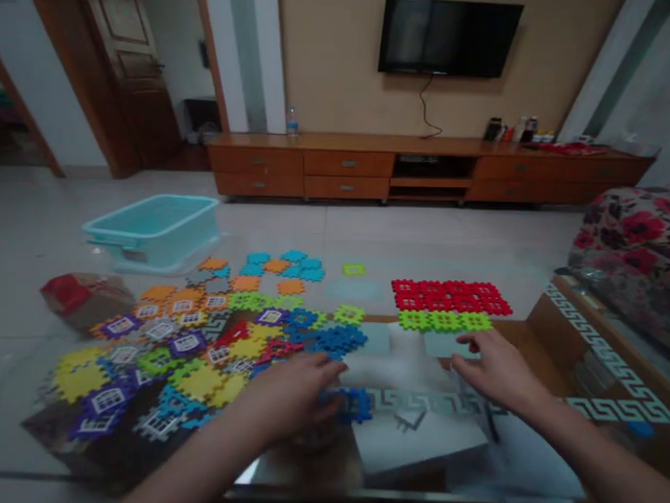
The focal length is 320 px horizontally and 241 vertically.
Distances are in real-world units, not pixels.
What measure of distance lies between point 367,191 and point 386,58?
10.642ft

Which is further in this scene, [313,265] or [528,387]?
[313,265]

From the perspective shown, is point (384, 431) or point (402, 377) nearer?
point (384, 431)

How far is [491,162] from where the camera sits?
1795 mm

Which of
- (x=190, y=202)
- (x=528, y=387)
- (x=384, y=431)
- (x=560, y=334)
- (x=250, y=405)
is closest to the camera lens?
(x=250, y=405)

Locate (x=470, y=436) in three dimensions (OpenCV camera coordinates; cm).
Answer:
(24.1, 42.6, 59.0)

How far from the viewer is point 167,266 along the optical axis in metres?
0.73

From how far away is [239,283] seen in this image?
699mm

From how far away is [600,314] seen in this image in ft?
2.41

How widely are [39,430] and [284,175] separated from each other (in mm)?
1623

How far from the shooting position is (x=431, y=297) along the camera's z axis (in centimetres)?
64.7

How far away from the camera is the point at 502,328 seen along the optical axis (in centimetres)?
101.0

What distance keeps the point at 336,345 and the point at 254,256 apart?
0.37 m

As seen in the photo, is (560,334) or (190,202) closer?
(190,202)

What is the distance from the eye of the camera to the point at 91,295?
108.7 centimetres

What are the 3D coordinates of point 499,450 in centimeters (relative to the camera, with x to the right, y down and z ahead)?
(33.4, 52.3, 67.3)

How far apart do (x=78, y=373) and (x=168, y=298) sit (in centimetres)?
19.8

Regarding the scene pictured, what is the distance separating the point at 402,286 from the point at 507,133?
2.07 metres

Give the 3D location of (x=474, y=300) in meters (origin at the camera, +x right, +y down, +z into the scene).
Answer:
(0.279, 0.125, 0.640)

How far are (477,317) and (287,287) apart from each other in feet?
1.24

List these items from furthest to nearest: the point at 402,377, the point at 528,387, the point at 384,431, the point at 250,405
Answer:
the point at 402,377, the point at 384,431, the point at 528,387, the point at 250,405

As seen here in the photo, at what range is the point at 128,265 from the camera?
716 millimetres

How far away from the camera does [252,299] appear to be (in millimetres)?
637
